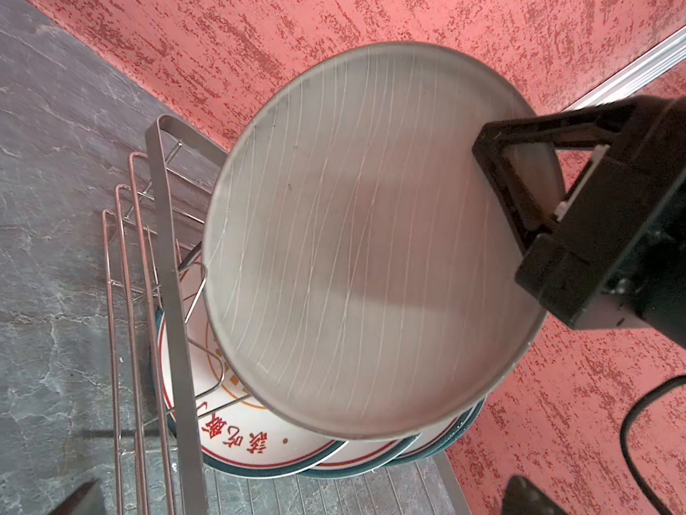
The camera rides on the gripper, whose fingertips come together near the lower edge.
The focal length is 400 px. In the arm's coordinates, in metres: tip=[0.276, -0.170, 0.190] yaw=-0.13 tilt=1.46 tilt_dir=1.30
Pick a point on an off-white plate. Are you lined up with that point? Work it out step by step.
Off-white plate: pixel (374, 317)
Going straight down, the gripper lands: below the image
Offset right in the image ≈ 0.068 m
Offset up in the image ≈ 0.118 m
Image right, in the arm's axes = (cos(yaw), sin(yaw)) = (cos(-0.13), sin(-0.13)) = (0.992, -0.130)
Image up, in the arm's axes = (-sin(yaw), cos(yaw)) = (0.130, 0.992)
Move = offset right × image right + offset up × image up = 0.068 × (0.992, -0.130) + 0.118 × (0.130, 0.992) = (0.083, 0.108) m
Target = tip + move = (0.276, -0.170) + (0.083, 0.108) = (0.359, -0.062) m
Distance to move = √(0.083² + 0.108²) = 0.136 m
Lined up (within 0.02 m)? 0.136 ≥ 0.02, so no
